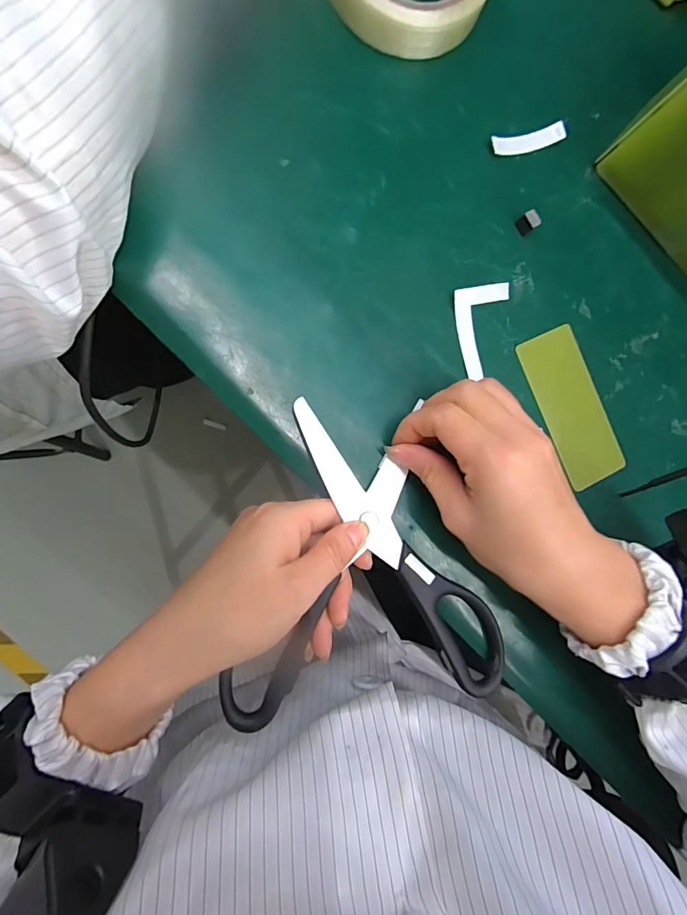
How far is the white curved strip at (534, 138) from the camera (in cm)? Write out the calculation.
Edge pixels: (492, 149), (566, 132)
Physical size across the line of sight: about 4.6 cm
Apparent size = sqrt((566 - 492)^2 + (149 - 132)^2) = 76 px
Focal length: about 430 px
Depth = focal length * physical size / apparent size = 430 * 4.6 / 76 = 26.0 cm
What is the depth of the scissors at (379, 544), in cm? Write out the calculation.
Edge pixels: (295, 401), (293, 687)
Physical size across the line of sight: about 15.3 cm
Apparent size = sqrt((295 - 293)^2 + (687 - 401)^2) = 286 px
Depth = focal length * physical size / apparent size = 430 * 15.3 / 286 = 23.0 cm
